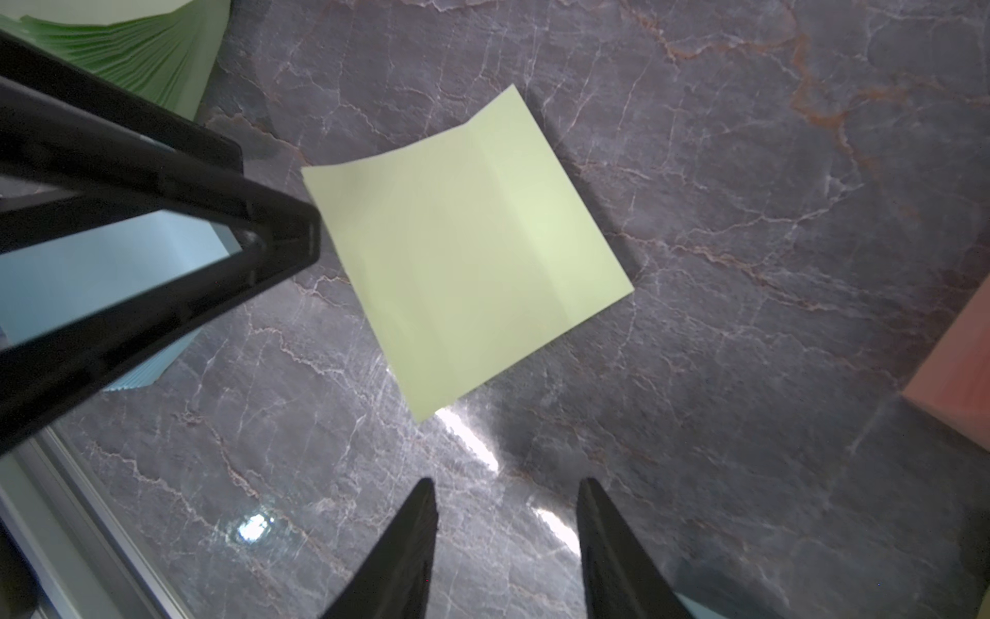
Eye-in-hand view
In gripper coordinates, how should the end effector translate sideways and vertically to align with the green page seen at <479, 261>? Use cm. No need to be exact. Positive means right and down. -1, -4
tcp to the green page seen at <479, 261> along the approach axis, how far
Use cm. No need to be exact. 6
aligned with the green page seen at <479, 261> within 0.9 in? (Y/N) N
